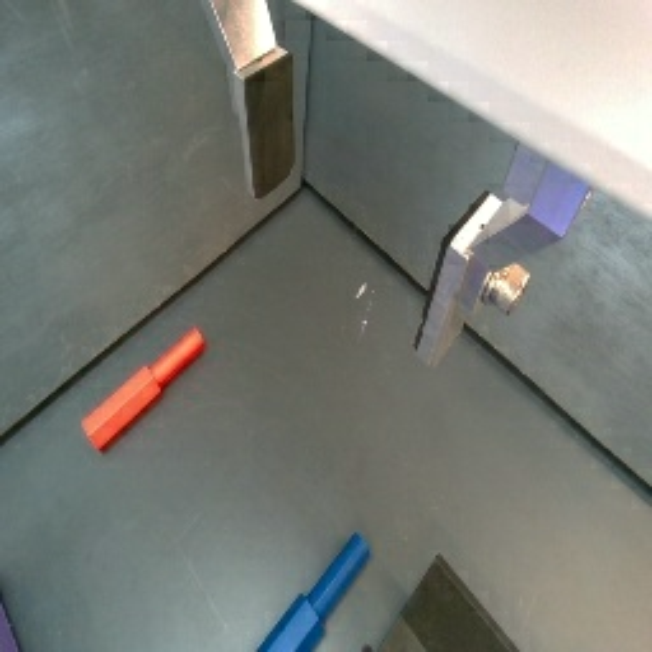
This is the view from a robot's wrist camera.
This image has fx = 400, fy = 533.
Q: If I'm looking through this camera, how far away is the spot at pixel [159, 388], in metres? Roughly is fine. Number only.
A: 0.32
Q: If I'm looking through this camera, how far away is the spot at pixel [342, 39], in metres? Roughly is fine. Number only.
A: 0.40
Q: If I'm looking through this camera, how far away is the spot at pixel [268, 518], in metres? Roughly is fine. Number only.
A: 0.28
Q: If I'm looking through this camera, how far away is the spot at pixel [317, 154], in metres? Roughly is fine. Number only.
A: 0.43
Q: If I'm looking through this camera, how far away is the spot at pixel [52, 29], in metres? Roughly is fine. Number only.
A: 0.30
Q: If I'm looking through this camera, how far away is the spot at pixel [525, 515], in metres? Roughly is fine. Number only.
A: 0.28
